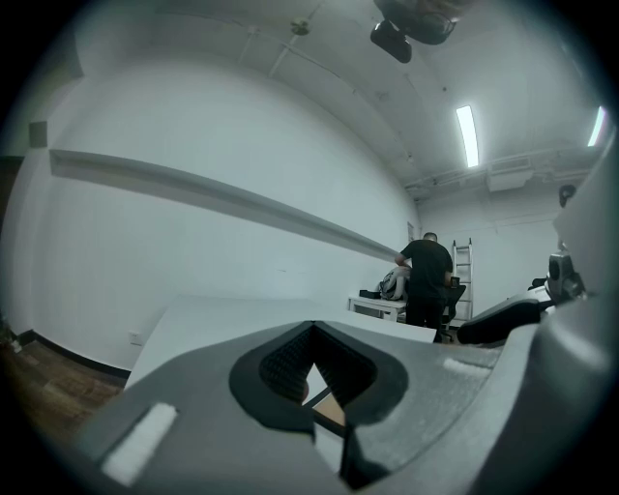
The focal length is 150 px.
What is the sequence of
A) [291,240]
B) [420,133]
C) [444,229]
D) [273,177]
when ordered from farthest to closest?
[444,229] → [420,133] → [291,240] → [273,177]

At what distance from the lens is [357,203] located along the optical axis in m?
1.57

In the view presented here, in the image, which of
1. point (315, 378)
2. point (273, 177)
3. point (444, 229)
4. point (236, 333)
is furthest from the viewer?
point (444, 229)

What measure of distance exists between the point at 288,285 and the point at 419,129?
109.15 inches

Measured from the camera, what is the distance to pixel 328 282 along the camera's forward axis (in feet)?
4.52

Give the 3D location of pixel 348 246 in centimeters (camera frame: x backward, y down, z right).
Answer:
(-159.2, -2.2, 42.7)

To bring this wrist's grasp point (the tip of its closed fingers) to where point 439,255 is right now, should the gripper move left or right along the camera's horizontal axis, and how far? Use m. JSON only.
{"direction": "right", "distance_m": 1.153}

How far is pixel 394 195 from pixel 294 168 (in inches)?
76.82

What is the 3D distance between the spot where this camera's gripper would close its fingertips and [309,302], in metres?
1.02

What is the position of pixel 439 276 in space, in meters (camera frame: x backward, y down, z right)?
(-1.024, 0.255, 1.135)

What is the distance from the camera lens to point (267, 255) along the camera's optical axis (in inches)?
41.81

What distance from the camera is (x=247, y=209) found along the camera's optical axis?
100.1 cm

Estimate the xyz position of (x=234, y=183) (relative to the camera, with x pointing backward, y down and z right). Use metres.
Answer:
(-0.848, -0.426, -0.496)

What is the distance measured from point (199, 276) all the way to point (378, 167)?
2626 millimetres

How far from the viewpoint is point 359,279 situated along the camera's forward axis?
1664 mm

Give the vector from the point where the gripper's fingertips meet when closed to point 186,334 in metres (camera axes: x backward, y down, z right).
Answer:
(-0.199, 0.200, -0.368)

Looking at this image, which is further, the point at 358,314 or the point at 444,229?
the point at 444,229

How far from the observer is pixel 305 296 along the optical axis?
3.985 feet

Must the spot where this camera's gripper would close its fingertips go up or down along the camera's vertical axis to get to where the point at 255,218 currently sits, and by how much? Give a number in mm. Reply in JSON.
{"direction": "up", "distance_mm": 277}

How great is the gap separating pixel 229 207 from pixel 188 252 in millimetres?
411

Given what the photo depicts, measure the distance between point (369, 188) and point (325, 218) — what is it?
39.94 inches

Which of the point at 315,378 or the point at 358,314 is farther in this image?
the point at 358,314

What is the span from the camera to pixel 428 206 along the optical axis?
280.4 cm

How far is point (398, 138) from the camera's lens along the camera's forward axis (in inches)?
66.24

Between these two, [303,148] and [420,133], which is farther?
[420,133]

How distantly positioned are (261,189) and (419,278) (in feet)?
4.88

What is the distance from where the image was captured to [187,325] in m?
0.37
